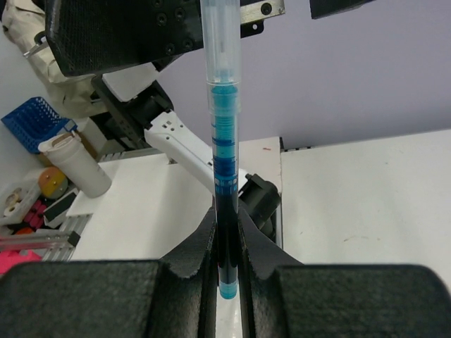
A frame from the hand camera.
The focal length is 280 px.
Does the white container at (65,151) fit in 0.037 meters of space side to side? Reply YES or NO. NO
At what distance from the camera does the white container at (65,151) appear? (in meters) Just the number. 0.671
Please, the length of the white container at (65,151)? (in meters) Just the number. 0.193
